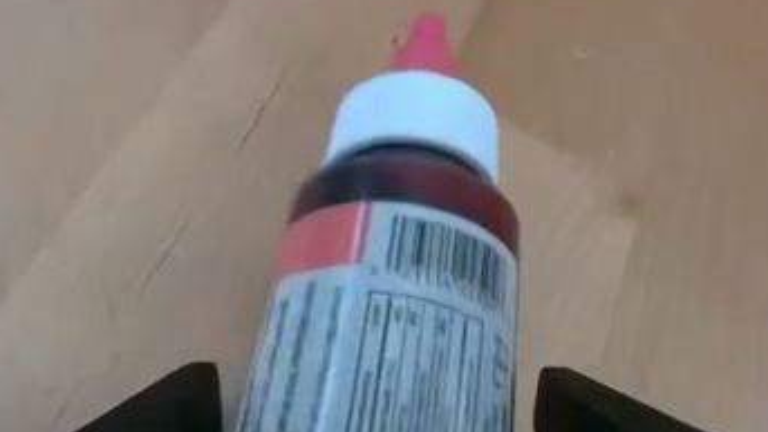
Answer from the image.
| depth reading for the bottle located at 372,401 (cm) | 7.8 |
